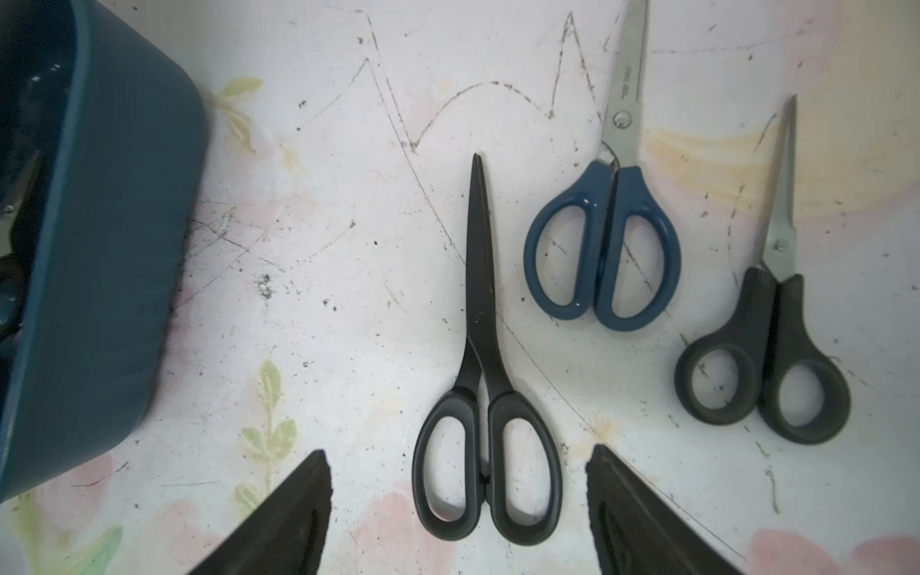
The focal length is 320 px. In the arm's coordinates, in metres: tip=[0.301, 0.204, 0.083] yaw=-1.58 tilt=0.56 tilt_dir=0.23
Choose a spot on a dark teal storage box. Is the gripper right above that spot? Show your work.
Dark teal storage box: pixel (122, 160)
Going straight down, the gripper lands at: (476, 404)
Error right in the picture ≈ -0.161 m
Error up in the picture ≈ 0.106 m
Picture right, in the arm's axes = (cos(yaw), sin(yaw)) = (cos(-1.58), sin(-1.58)) = (-0.009, -1.000)
Picture up, in the arm's axes = (-sin(yaw), cos(yaw)) = (1.000, -0.009)
Move = error right · picture right + error up · picture up = -0.161 · (-0.009, -1.000) + 0.106 · (1.000, -0.009) = (0.107, 0.160) m
Target = tip + move = (0.301, 0.204) + (0.107, 0.160) = (0.408, 0.364) m
Distance to move = √(0.107² + 0.160²) = 0.192 m
Lined up (within 0.02 m)? 0.192 ≥ 0.02, so no
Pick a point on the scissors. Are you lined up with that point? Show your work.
Scissors: pixel (483, 488)
Going straight down, the gripper lands at: (476, 404)
Error right in the picture ≈ 0.003 m
Error up in the picture ≈ -0.038 m
Picture right, in the arm's axes = (cos(yaw), sin(yaw)) = (cos(-1.58), sin(-1.58)) = (-0.009, -1.000)
Picture up, in the arm's axes = (-sin(yaw), cos(yaw)) = (1.000, -0.009)
Move = error right · picture right + error up · picture up = 0.003 · (-0.009, -1.000) + (-0.038) · (1.000, -0.009) = (-0.038, -0.003) m
Target = tip + move = (0.301, 0.204) + (-0.038, -0.003) = (0.263, 0.201) m
Distance to move = √((-0.038)² + (-0.003)²) = 0.038 m
Lined up (within 0.02 m)? 0.038 ≥ 0.02, so no
